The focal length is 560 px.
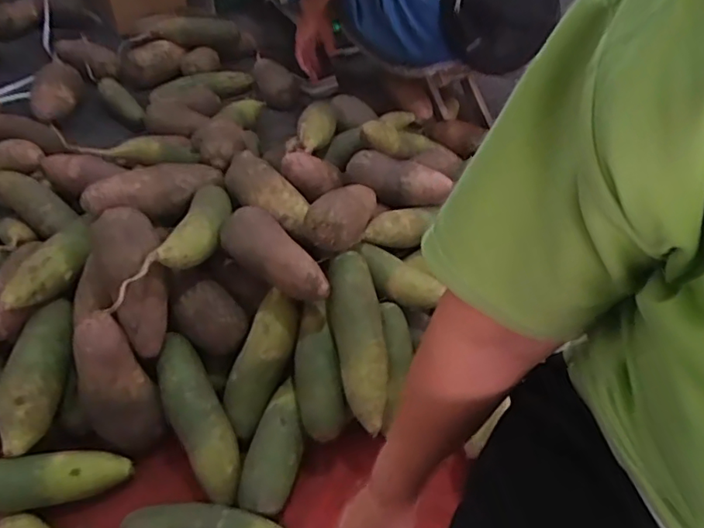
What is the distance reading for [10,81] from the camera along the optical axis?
1.265 metres

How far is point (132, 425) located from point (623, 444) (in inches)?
21.77

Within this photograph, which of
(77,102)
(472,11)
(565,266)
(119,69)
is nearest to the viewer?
(565,266)

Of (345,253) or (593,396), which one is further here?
(345,253)

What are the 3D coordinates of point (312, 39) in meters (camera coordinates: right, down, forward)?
(-0.073, -0.430, 1.101)

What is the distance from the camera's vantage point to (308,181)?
2.583 ft

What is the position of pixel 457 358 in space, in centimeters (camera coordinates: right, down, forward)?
(6.9, 6.2, 35.6)

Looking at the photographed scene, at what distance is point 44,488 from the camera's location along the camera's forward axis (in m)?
0.615

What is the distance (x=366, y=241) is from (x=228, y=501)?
14.07 inches

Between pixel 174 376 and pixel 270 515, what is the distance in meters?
0.190

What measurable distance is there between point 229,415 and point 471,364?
41.6 cm

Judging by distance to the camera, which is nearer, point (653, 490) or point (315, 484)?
point (653, 490)

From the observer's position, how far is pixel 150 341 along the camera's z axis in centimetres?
66.9

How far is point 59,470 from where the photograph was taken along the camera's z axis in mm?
621

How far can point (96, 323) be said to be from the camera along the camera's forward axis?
2.078ft

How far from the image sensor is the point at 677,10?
16.2 centimetres

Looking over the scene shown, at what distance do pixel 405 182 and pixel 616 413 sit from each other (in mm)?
571

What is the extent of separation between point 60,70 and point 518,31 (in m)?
0.914

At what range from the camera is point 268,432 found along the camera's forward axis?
0.655 metres

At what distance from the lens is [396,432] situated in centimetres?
43.5

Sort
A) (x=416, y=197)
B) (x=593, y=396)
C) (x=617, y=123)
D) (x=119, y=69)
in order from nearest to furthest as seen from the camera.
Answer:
(x=617, y=123) → (x=593, y=396) → (x=416, y=197) → (x=119, y=69)

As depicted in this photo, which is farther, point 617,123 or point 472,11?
point 472,11

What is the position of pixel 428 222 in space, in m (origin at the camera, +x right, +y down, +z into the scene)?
(0.114, -0.060, 0.815)
